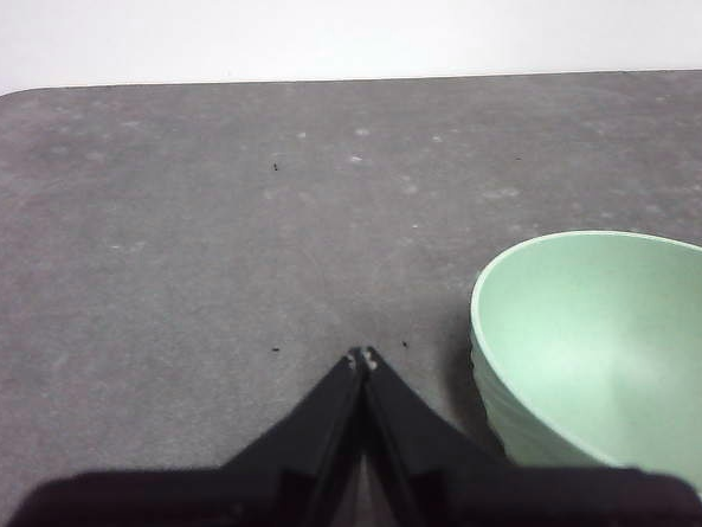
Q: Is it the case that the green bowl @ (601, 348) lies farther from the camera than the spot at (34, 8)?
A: no
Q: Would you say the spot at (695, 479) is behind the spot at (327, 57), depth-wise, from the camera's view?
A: no
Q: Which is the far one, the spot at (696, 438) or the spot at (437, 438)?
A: the spot at (696, 438)
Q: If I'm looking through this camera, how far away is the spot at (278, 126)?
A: 60.5cm
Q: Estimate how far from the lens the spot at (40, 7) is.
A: 67.0cm
